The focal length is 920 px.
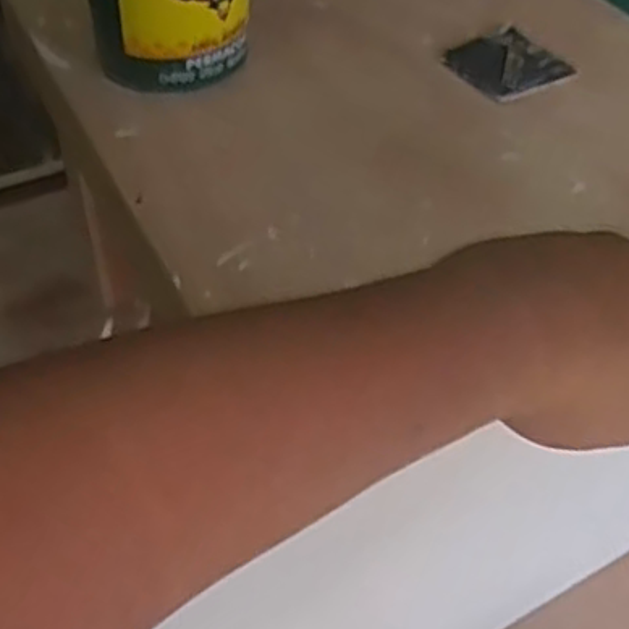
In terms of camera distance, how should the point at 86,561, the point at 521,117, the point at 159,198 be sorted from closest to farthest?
the point at 86,561 < the point at 159,198 < the point at 521,117

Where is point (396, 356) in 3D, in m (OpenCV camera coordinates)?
(0.023, 0.012, 0.261)

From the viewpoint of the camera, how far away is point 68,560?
20.3cm

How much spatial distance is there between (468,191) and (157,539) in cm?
65.5

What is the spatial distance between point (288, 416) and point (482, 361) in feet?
0.236

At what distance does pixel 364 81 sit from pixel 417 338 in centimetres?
71.9

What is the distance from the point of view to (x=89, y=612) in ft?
0.699

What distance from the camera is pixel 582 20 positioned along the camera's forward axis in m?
0.999

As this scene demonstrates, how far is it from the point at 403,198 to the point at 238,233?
0.505 feet

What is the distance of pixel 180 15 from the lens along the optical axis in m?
0.855

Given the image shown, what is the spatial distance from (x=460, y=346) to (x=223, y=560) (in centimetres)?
9.3

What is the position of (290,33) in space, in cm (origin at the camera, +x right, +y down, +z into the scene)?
(-2.7, -30.6, 99.6)

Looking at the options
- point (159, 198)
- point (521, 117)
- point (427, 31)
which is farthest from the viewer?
point (427, 31)

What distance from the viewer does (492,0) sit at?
103.5cm

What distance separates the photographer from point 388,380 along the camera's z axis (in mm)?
260

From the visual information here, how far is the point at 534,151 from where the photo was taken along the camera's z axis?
867mm

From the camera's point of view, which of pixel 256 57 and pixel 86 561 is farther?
pixel 256 57

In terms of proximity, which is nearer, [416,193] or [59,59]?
[416,193]

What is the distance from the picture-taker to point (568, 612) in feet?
1.812

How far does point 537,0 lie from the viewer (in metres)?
1.027

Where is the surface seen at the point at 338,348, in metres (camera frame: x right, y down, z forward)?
(0.006, 0.009, 0.252)

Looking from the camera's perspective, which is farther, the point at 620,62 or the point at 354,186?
the point at 620,62

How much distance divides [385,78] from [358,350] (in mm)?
739
